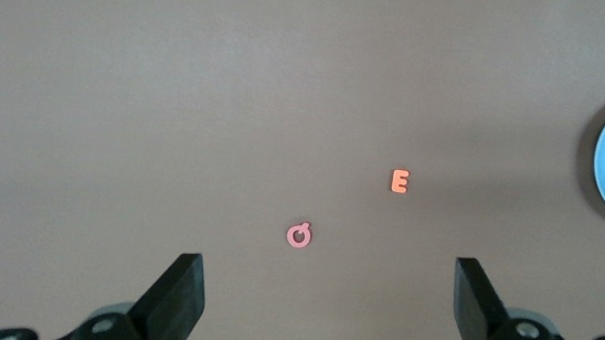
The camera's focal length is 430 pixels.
- forward reach from the fingertips to the orange letter: 43.7 centimetres
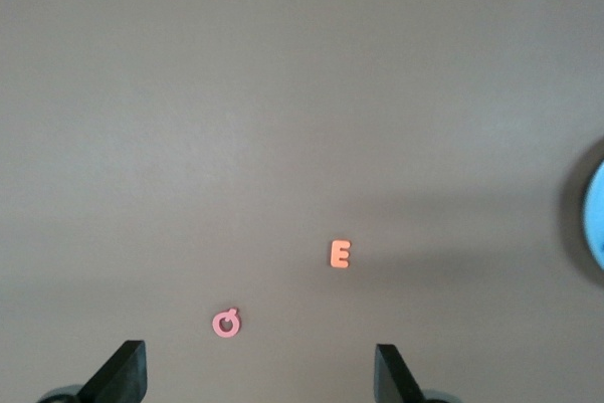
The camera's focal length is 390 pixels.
- forward reach from the fingertips to the orange letter: 29.4 centimetres
